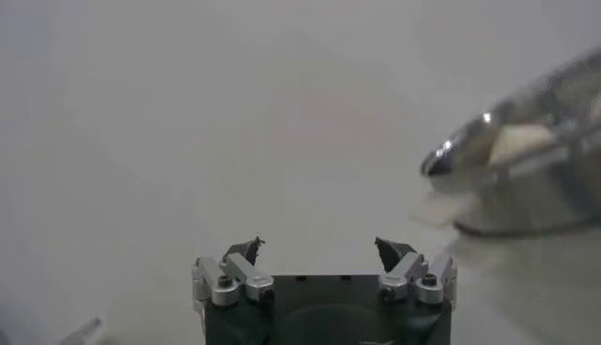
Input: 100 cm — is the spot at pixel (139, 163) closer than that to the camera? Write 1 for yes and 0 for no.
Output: 1
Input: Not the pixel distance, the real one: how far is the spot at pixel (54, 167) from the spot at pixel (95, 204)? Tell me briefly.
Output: The distance is about 10.3 cm.
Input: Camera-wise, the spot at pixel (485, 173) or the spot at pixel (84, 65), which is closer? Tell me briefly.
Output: It's the spot at pixel (485, 173).
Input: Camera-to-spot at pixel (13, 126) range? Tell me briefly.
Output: 57.6 cm.
